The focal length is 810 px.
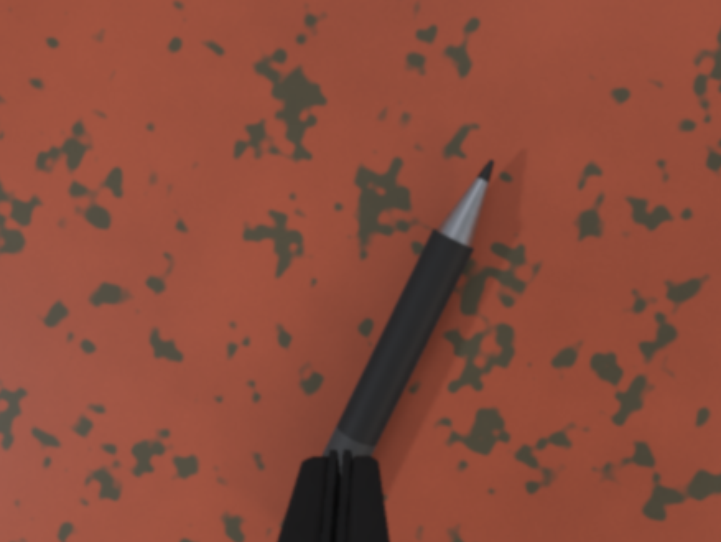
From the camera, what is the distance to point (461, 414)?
195 mm

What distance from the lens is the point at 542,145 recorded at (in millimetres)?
188

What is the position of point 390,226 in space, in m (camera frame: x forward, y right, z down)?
(0.195, 0.008, -0.011)

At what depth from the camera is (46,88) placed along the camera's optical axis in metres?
0.206

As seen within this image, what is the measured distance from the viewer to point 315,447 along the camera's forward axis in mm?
202

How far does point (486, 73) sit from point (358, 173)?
3.9 centimetres

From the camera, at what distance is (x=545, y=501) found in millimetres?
194

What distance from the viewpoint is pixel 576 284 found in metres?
0.189

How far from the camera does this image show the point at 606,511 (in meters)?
0.191

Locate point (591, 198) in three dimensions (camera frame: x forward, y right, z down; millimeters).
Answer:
(187, 55, -17)

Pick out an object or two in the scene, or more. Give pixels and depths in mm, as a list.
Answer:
- pen [410,325]: 185 mm

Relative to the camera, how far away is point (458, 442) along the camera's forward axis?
0.196 metres

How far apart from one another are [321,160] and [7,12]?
0.286 ft
